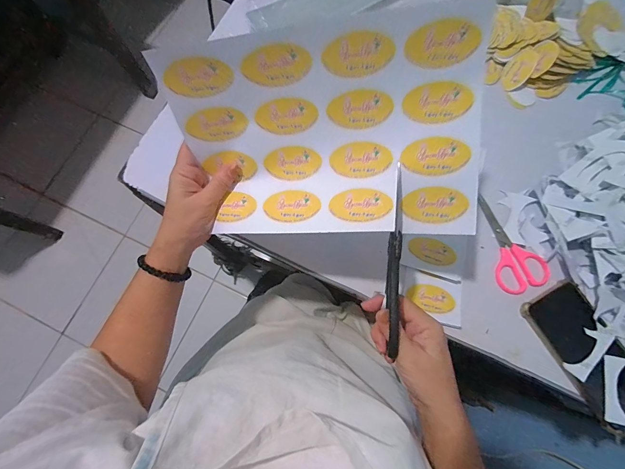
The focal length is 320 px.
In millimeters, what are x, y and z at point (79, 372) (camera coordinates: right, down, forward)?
(-215, 127, 293)

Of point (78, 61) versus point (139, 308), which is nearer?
point (139, 308)

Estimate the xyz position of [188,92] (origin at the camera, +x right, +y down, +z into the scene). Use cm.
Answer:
(-11.8, -13.6, 30.0)

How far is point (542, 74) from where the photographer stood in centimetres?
49.9

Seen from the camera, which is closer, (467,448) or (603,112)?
(467,448)

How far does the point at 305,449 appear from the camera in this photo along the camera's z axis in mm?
253

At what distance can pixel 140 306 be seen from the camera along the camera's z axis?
0.349m

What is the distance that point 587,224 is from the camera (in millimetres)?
418

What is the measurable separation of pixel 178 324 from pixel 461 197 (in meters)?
1.120

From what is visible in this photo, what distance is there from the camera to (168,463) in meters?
0.205

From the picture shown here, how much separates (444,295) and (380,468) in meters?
0.259

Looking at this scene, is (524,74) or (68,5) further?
(68,5)

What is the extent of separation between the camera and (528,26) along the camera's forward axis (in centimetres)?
52.0

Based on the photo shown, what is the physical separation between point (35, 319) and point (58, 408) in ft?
4.993

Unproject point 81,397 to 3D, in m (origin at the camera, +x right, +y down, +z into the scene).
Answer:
(-0.192, 0.135, 0.264)

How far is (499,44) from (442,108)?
339mm

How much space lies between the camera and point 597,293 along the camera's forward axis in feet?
1.382

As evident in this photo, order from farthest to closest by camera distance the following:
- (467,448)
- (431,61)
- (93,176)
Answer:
(93,176)
(467,448)
(431,61)

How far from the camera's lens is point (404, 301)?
351 millimetres

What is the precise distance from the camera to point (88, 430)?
0.220 metres

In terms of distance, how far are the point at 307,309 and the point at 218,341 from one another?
161 millimetres

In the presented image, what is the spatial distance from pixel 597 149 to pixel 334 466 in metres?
0.505

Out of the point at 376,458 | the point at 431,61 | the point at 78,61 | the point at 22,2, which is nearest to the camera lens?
the point at 376,458
